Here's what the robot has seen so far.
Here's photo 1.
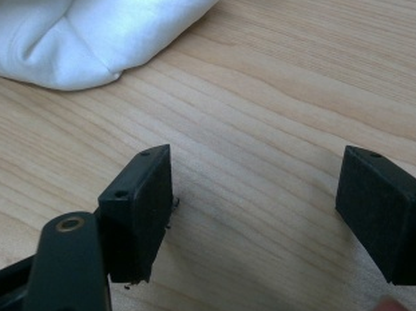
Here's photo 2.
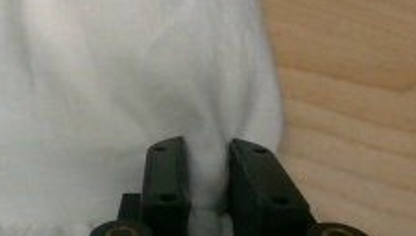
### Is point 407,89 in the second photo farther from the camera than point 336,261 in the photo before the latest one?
Yes.

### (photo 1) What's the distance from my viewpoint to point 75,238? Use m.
0.061

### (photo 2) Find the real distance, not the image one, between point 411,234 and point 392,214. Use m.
0.007

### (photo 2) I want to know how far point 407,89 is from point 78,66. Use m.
0.109

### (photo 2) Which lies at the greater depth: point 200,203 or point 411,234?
point 411,234

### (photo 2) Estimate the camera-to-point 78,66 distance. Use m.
0.122

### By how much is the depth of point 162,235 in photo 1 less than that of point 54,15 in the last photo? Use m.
0.043

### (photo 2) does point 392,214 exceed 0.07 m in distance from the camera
Yes.

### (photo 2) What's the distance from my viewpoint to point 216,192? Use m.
0.098

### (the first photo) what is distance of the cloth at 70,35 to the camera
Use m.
0.137

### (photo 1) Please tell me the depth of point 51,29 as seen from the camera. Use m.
0.134

